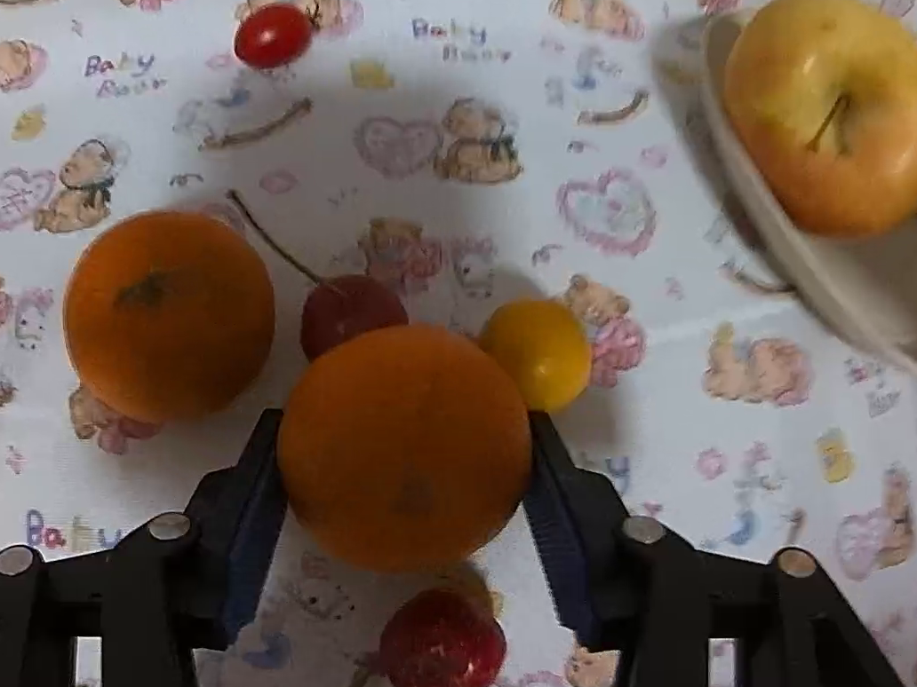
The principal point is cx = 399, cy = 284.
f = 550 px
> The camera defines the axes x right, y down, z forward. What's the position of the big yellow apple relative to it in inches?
(5.1, -2.1, 4.6)
